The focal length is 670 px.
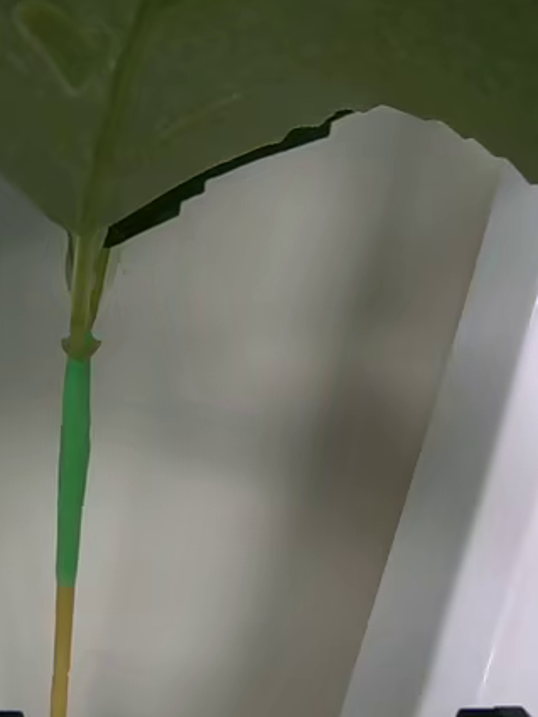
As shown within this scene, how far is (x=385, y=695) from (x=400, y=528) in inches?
1.30

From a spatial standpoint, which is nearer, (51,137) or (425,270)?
(51,137)

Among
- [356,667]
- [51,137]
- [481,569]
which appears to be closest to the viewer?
[51,137]

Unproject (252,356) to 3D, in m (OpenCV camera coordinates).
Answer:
(-0.004, 0.000, 0.150)

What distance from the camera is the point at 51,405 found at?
0.14m

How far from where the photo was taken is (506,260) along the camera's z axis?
5.29 inches

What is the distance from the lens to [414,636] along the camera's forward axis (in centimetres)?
12.4

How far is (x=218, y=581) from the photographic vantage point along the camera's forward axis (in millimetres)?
147

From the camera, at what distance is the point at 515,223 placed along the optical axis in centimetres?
13.5

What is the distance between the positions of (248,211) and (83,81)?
7.7 centimetres

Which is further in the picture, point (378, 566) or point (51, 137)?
point (378, 566)

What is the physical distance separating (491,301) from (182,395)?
67mm

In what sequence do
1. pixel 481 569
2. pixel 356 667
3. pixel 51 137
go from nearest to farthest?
pixel 51 137, pixel 481 569, pixel 356 667

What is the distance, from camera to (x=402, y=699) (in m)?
0.12

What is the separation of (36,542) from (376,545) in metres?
0.08

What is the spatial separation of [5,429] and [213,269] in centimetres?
5.7

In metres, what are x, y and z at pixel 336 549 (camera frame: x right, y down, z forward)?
(0.016, 0.044, 0.153)

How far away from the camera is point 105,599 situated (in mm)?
142

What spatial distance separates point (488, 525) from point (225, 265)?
0.251ft

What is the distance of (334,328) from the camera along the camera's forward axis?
154 mm

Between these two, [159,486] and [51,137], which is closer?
[51,137]

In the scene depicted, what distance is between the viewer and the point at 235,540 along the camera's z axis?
5.84 inches

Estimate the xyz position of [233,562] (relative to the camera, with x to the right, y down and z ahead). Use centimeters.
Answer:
(-0.8, 4.6, 14.8)
